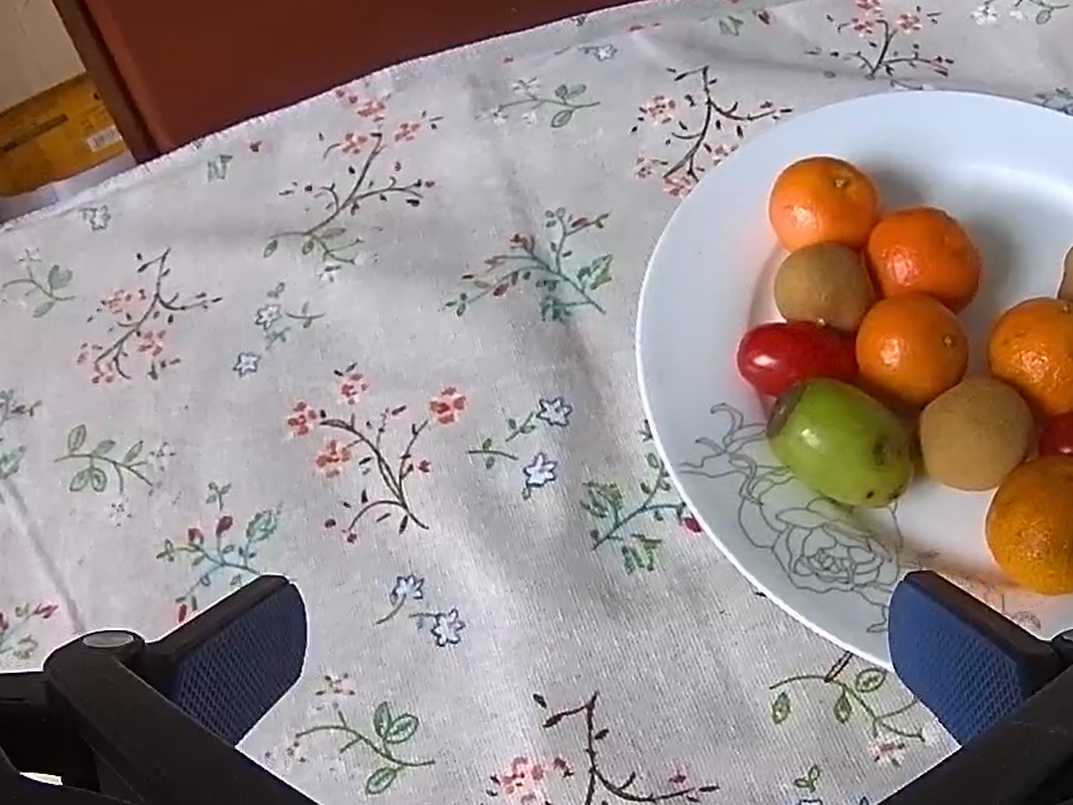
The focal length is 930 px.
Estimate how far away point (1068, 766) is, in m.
0.07
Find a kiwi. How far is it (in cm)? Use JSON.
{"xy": [822, 282], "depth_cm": 23.9}
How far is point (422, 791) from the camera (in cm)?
19.9
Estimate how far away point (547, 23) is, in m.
0.34
